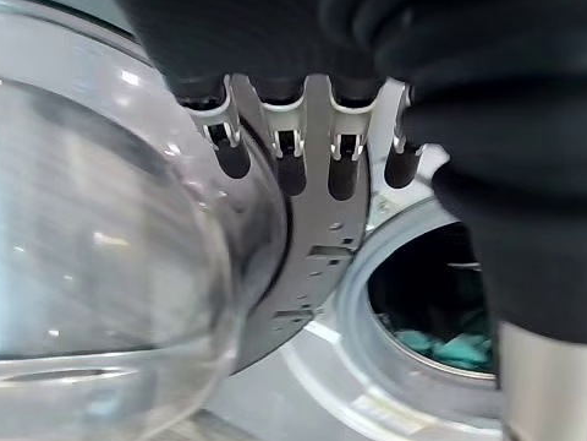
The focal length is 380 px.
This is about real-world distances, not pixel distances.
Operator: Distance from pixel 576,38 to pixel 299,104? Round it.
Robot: 11 centimeters
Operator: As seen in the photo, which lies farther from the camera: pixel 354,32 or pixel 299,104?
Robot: pixel 299,104
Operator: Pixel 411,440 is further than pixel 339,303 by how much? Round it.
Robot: 8 centimeters
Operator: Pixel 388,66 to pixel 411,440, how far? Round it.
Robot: 52 centimeters
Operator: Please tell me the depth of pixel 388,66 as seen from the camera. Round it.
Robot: 6 centimeters
